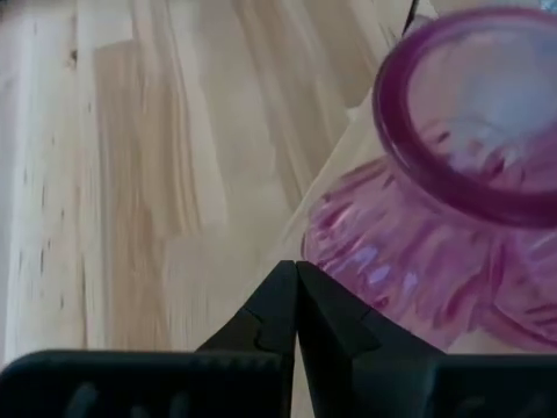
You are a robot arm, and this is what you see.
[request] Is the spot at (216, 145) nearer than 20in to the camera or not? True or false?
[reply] true
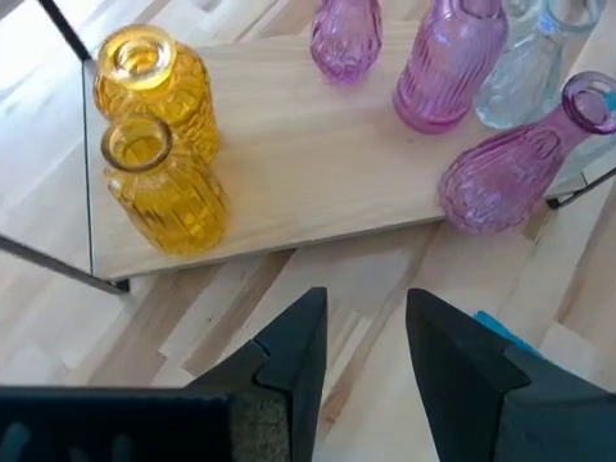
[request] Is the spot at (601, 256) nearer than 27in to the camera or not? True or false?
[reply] true
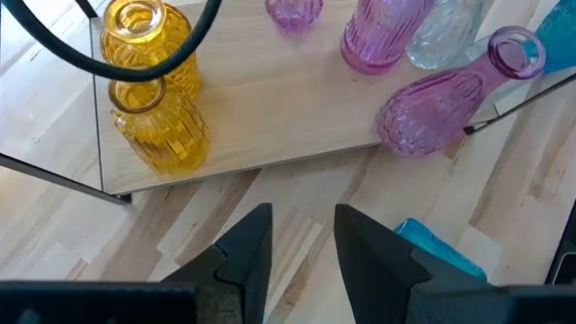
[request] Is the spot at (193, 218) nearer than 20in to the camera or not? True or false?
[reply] true
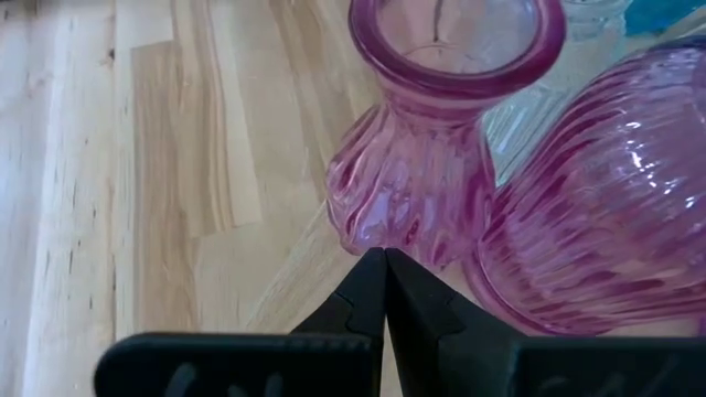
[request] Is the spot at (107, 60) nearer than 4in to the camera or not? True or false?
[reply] false
